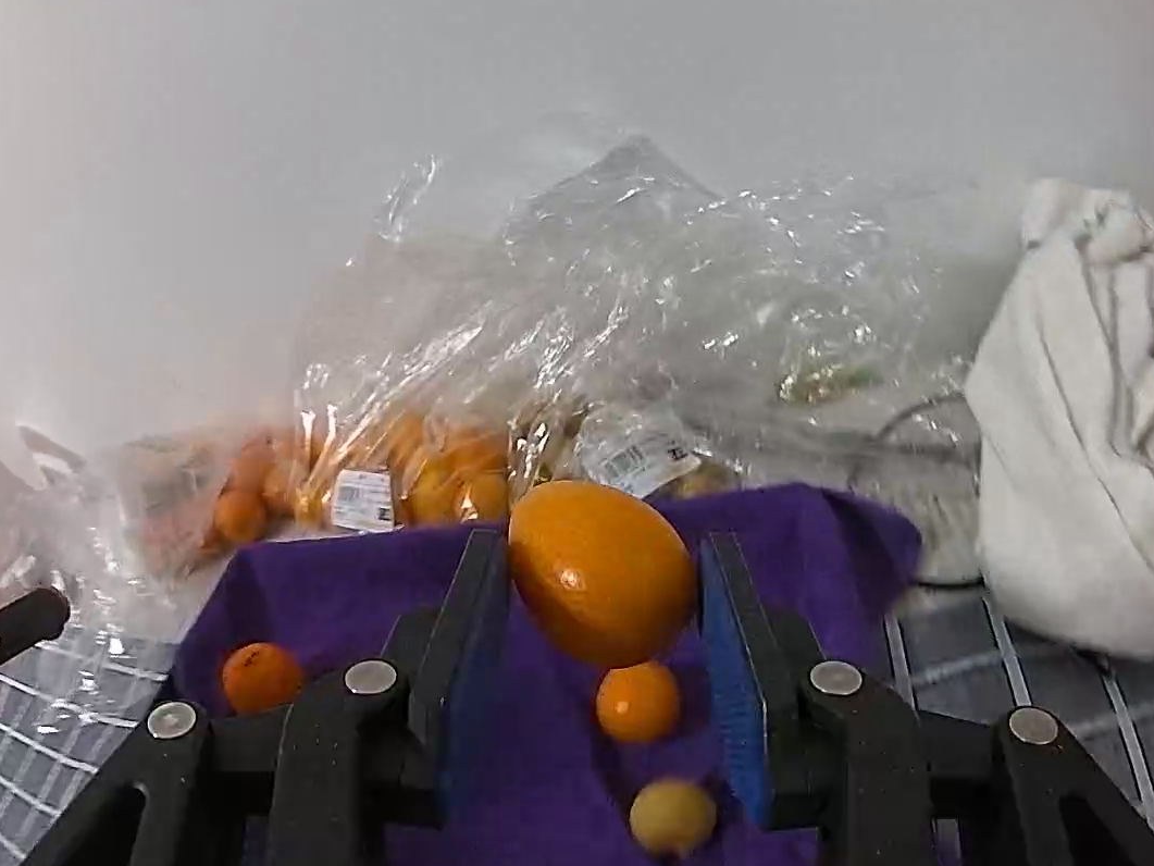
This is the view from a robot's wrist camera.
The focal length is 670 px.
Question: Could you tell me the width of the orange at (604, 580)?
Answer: approximately 2.9 cm

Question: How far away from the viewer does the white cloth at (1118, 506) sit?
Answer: approximately 17.6 cm

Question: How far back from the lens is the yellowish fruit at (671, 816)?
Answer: approximately 18.2 cm

